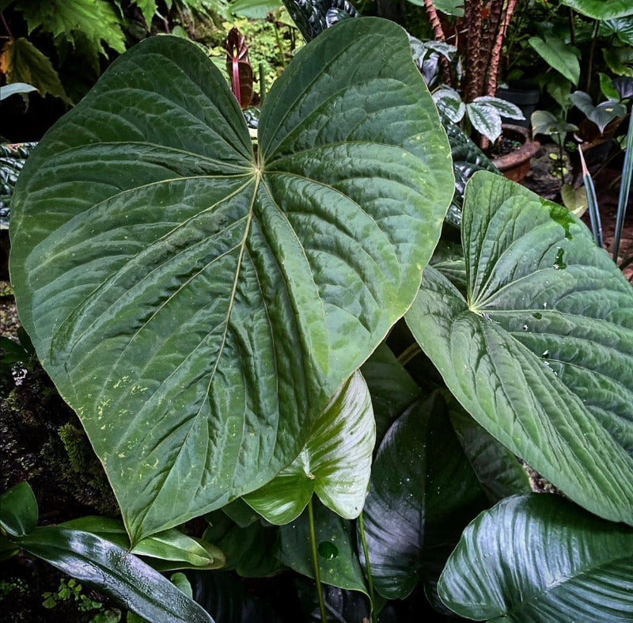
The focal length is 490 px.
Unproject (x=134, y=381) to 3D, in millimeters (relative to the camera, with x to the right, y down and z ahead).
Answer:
(-176, 67, 478)

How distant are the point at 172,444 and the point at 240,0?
1587 millimetres

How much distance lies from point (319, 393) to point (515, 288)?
0.48 metres

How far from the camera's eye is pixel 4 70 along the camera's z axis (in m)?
1.61

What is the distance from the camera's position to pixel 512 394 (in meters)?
0.61

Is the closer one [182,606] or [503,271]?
[182,606]

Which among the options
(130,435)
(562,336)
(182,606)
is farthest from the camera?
(562,336)

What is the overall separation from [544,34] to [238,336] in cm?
264

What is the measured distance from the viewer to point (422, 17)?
247cm

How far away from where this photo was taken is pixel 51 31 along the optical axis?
1.64 m

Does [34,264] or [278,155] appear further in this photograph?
[278,155]

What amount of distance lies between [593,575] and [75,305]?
72 cm

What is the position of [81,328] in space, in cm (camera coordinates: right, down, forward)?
(-24, 2, 50)

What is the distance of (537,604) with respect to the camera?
634mm

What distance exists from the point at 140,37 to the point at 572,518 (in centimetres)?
218

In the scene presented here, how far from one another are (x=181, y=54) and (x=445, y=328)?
1.61 feet

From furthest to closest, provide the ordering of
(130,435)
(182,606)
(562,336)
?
(562,336)
(182,606)
(130,435)

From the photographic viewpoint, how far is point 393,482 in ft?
2.48

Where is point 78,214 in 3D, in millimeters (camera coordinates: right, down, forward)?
(-269, -110, 559)

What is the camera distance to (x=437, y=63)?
163cm

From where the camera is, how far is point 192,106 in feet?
2.10

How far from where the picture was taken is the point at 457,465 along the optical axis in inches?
29.7

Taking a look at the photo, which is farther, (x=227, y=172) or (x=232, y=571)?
(x=232, y=571)
